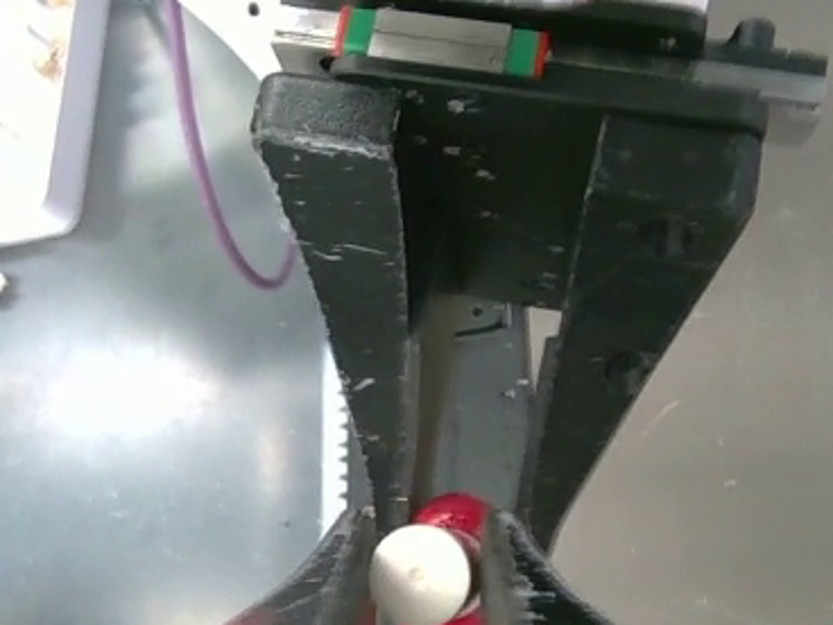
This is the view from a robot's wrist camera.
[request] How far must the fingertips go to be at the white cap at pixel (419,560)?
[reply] approx 1.3cm
